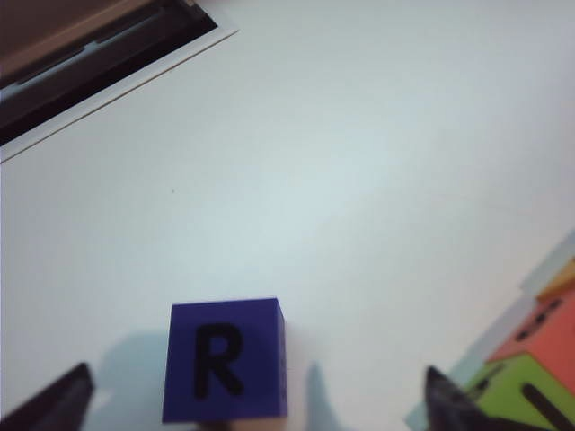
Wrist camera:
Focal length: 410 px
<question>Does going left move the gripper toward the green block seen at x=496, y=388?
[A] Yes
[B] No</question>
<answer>B</answer>
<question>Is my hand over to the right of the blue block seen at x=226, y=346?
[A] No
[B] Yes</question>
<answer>B</answer>
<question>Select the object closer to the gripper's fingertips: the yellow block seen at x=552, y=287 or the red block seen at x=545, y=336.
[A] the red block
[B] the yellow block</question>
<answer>A</answer>
